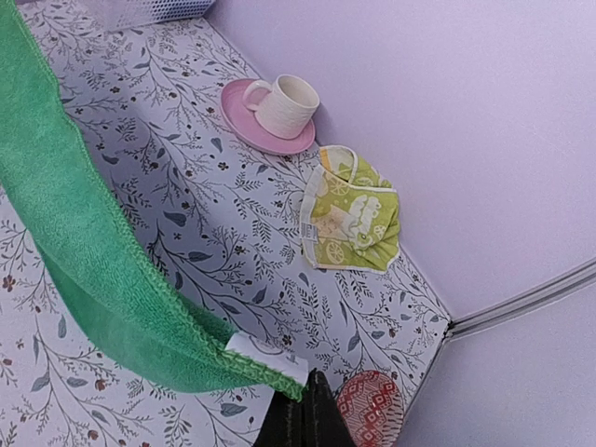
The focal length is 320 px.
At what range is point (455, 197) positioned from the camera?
0.53 m

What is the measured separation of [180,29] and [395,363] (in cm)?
81.6

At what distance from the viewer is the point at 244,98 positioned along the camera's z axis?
53.3 centimetres

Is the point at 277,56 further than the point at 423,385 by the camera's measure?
Yes

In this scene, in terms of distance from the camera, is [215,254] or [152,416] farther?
[215,254]

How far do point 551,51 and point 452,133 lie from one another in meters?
0.23

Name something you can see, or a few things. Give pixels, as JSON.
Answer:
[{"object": "white label", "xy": [265, 357]}]

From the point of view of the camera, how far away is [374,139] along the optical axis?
585 mm

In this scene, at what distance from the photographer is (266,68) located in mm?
662

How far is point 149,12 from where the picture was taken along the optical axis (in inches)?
20.25

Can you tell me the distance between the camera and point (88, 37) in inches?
18.04

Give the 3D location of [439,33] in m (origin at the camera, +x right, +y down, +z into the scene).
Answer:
(0.230, -0.309, 0.426)

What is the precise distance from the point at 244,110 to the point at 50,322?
47.2cm

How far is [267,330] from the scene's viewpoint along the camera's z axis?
0.39 m

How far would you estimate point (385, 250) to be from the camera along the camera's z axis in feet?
1.86

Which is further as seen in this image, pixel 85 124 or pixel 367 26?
pixel 367 26

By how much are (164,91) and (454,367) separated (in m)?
0.74

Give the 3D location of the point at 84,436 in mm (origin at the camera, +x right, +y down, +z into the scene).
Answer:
(-219, 218, 218)
